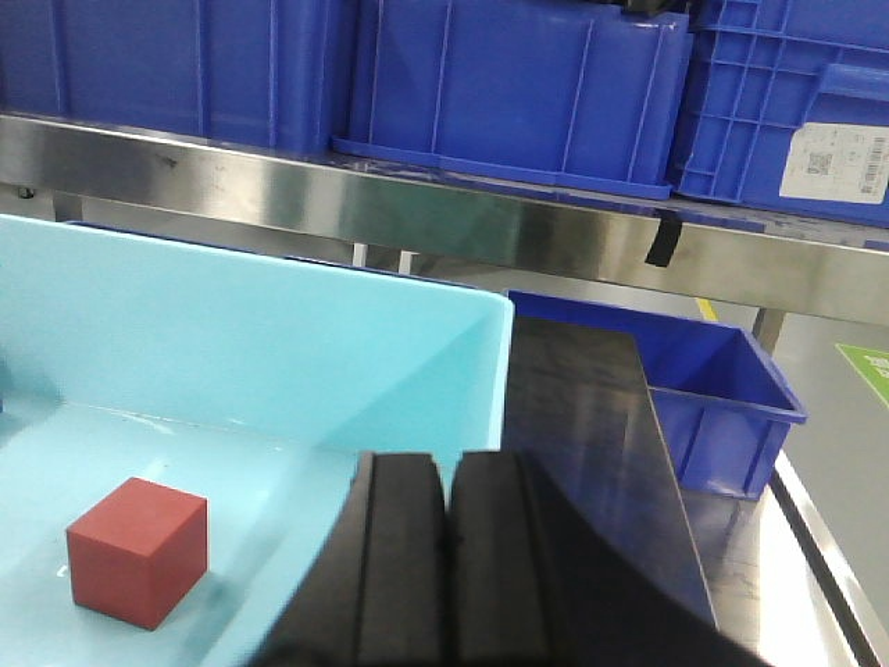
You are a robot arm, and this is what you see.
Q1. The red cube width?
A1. Roughly 55 millimeters

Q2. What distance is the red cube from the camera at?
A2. Roughly 235 millimeters

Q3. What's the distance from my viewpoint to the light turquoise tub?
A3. Roughly 339 millimeters

